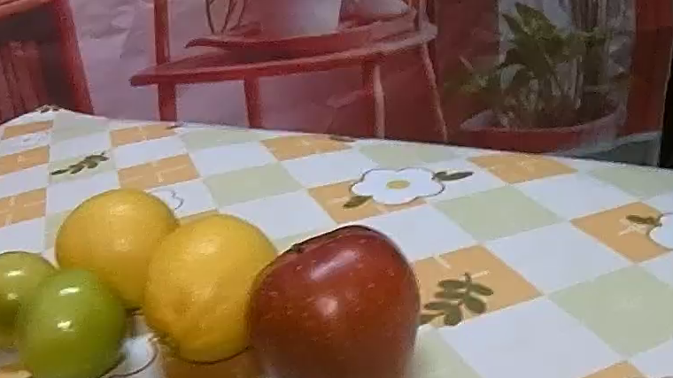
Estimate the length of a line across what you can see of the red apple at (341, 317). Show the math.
Real span ~ 5.7 cm
Endpoints: (254, 349), (417, 291)
Span in pixels = sqrt((417 - 254)**2 + (349 - 291)**2) = 173 px
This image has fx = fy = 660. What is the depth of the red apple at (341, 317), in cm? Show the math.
Distance = focal length * real span / span in pixels = 660 * 5.7 / 173 = 21.7 cm
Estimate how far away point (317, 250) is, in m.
0.220
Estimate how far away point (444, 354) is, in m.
0.258
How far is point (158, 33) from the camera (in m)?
0.848
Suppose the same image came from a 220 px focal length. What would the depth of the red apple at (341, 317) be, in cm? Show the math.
Distance = focal length * real span / span in pixels = 220 * 5.7 / 173 = 7.2 cm
